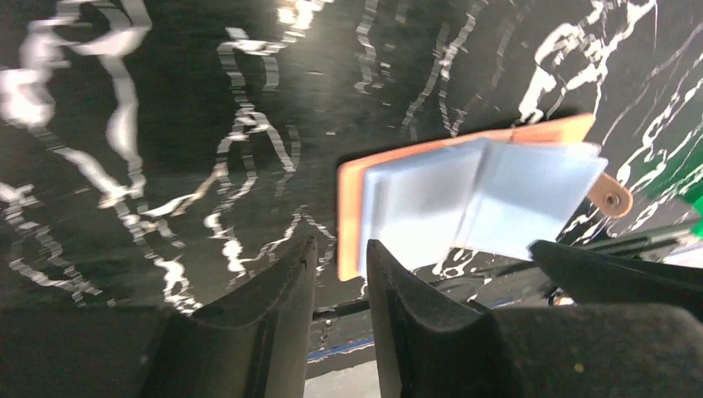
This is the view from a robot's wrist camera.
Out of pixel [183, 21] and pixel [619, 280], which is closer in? pixel [183, 21]
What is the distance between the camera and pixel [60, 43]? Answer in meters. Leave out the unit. 0.108
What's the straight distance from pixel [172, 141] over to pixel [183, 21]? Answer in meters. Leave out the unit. 0.047
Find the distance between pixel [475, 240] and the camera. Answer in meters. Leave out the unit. 0.251
